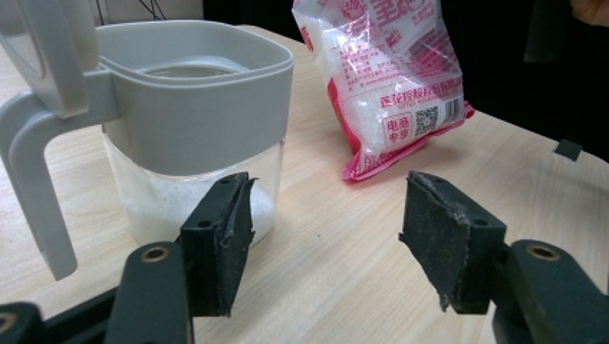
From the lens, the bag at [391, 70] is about 25 cm away.
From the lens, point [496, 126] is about 37 cm away.
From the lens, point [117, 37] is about 13 cm away.
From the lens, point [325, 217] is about 21 cm away.
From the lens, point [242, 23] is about 139 cm away.
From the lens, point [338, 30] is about 25 cm away.
